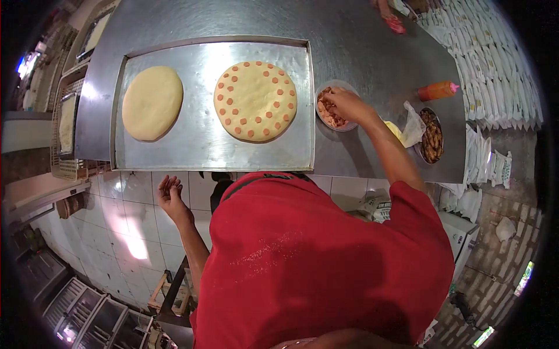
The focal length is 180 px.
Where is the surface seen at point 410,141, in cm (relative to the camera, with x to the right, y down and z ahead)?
(50.1, -10.5, 51.7)

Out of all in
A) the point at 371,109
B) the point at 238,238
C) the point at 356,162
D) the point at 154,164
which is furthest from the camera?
the point at 356,162

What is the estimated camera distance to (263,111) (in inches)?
18.95

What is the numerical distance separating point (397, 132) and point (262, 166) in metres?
0.524

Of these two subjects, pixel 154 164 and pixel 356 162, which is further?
pixel 356 162

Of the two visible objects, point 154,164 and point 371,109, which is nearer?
point 371,109

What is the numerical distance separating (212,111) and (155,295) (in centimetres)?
168.5

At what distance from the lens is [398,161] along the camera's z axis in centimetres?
34.5

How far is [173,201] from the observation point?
408 mm

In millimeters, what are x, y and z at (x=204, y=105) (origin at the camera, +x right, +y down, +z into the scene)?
(-212, -198, 491)

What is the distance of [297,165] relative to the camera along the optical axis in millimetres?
548

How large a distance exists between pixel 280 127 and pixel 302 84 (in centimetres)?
17.4

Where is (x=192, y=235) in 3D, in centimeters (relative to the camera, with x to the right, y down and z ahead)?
(-21.2, 16.9, 40.5)

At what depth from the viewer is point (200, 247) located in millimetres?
417

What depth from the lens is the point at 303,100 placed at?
1.738 ft

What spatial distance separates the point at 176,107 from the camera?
0.456 metres

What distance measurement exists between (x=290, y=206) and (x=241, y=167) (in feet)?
0.946

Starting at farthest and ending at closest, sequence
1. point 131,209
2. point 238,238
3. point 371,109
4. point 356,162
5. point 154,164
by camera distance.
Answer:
point 131,209
point 356,162
point 154,164
point 371,109
point 238,238

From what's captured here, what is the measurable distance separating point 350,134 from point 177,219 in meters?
0.581

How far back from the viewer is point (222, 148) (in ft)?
1.710

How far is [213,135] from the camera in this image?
0.511 meters

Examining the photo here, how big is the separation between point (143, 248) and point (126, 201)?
540 mm
